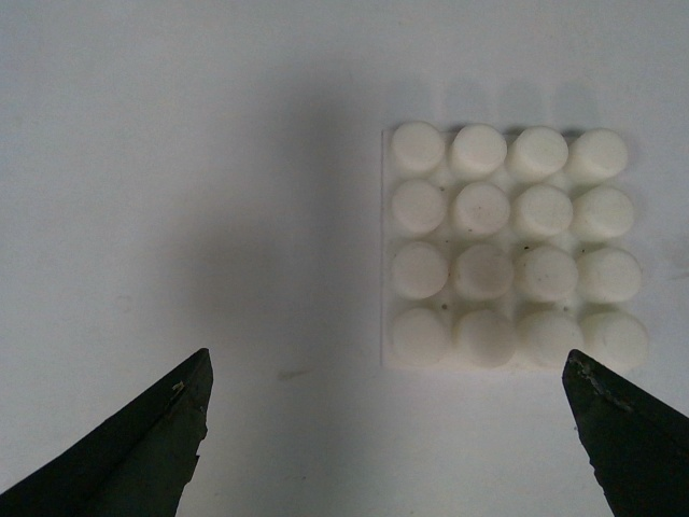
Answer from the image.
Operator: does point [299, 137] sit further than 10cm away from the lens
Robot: yes
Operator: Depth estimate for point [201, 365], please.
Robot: 9.3cm
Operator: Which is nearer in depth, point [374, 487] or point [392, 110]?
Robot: point [374, 487]
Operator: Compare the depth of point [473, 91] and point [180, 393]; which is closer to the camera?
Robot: point [180, 393]
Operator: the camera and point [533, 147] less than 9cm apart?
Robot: no
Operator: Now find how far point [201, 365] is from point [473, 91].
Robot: 23.4cm
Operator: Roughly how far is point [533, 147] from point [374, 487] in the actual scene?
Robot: 19.4cm
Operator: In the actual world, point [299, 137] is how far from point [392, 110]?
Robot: 5.7cm
